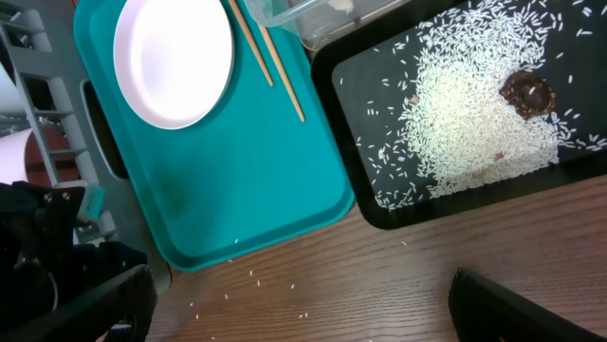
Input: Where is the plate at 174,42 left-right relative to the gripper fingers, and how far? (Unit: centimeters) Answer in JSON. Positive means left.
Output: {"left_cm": 16.6}
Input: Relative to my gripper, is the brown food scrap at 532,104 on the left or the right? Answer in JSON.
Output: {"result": "right"}
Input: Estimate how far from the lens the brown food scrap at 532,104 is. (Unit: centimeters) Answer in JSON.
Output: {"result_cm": 25.7}
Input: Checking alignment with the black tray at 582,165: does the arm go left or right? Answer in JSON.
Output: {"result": "right"}
